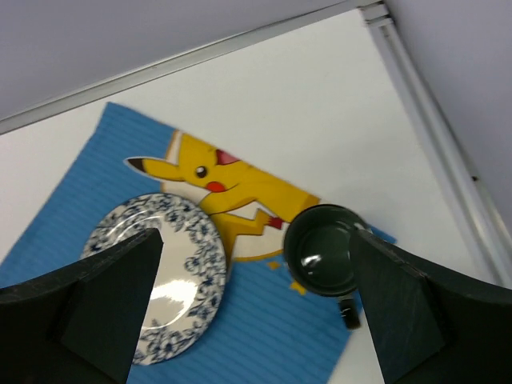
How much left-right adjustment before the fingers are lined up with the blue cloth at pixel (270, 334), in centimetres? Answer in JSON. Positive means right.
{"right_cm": 2.1}
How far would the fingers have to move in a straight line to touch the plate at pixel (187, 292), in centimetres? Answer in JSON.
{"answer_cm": 29.0}
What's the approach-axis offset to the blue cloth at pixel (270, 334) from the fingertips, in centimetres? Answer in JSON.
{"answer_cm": 3.4}
